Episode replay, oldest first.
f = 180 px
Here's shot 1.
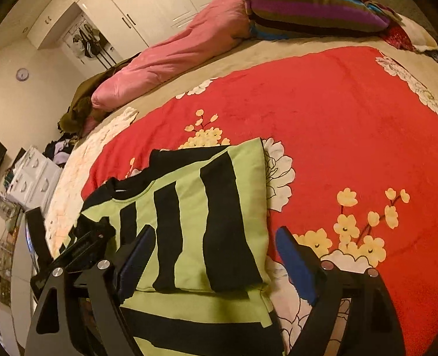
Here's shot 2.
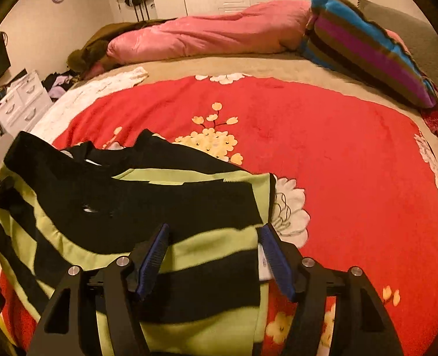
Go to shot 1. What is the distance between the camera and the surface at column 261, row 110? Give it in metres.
about 0.266 m
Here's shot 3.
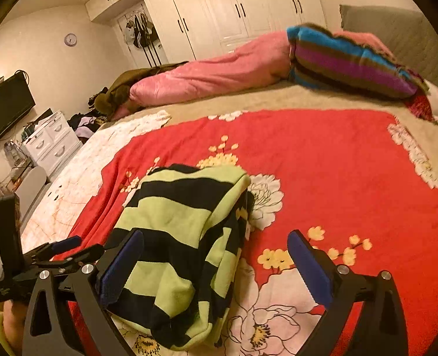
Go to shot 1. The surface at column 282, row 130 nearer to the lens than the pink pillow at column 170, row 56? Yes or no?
yes
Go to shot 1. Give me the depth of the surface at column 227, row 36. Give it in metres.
about 0.508 m
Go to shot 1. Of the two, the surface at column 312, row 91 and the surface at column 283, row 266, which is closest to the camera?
the surface at column 283, row 266
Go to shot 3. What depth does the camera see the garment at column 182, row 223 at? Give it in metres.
about 0.175 m
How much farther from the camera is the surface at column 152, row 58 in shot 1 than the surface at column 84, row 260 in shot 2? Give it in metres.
0.454 m
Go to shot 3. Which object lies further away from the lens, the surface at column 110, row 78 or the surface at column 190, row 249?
the surface at column 110, row 78
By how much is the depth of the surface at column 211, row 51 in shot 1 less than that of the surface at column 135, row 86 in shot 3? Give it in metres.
0.351 m
